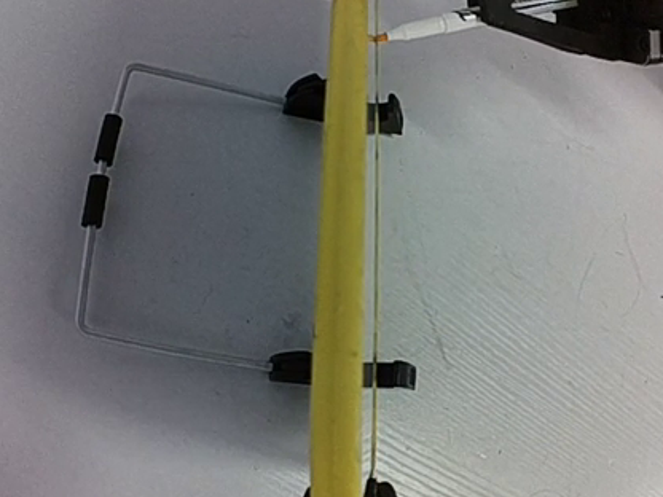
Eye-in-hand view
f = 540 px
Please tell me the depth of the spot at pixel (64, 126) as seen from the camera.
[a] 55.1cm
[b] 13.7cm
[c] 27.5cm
[c] 27.5cm
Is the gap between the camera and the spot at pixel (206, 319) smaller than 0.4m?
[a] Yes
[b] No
[a] Yes
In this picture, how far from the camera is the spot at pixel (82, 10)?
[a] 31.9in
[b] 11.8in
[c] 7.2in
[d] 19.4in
[b] 11.8in
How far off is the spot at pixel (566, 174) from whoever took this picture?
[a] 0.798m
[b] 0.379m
[b] 0.379m
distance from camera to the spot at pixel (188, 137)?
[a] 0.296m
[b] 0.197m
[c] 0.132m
[a] 0.296m
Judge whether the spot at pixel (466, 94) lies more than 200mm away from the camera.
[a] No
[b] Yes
[b] Yes
